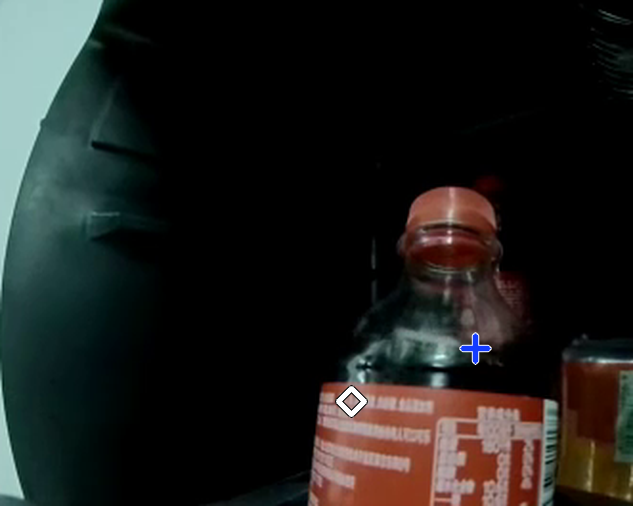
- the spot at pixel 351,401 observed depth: 1.9 inches.
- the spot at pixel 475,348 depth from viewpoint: 1.7 inches.
